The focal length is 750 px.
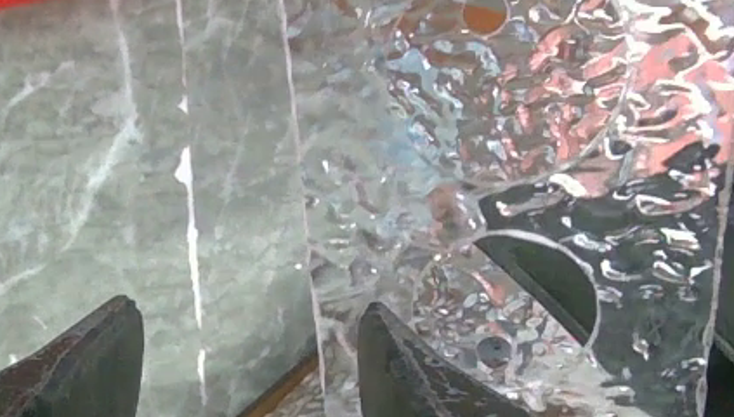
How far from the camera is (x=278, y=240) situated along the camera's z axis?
1.460ft

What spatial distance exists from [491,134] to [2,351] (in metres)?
0.30

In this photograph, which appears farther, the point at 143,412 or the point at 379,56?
the point at 143,412

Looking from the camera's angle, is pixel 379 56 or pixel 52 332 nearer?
pixel 379 56

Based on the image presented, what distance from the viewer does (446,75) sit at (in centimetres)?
12.8

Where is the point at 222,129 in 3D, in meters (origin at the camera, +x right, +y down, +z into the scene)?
(-0.084, -0.046, 0.429)

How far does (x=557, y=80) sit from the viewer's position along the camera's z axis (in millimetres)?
127

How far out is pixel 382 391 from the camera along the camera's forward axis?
10.6 centimetres

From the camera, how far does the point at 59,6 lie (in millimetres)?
375

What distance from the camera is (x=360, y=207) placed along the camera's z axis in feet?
0.46

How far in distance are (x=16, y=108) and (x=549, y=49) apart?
0.31 metres

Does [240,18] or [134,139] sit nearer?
[134,139]

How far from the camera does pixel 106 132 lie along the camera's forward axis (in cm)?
38.3

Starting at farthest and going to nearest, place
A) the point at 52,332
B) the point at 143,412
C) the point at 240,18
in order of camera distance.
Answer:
the point at 240,18 > the point at 143,412 > the point at 52,332

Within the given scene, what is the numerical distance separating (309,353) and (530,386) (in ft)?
1.00

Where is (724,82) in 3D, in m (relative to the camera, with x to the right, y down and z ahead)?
(0.055, -0.020, 0.124)

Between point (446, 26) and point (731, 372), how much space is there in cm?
12.0

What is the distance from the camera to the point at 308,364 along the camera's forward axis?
0.43 metres

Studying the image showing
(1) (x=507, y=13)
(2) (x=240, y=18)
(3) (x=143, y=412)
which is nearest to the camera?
(1) (x=507, y=13)

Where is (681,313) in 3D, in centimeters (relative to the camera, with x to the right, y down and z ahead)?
(5.5, 1.9, 14.0)

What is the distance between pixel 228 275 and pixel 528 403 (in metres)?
0.29

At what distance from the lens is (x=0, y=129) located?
349 mm

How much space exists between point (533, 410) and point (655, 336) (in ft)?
0.09
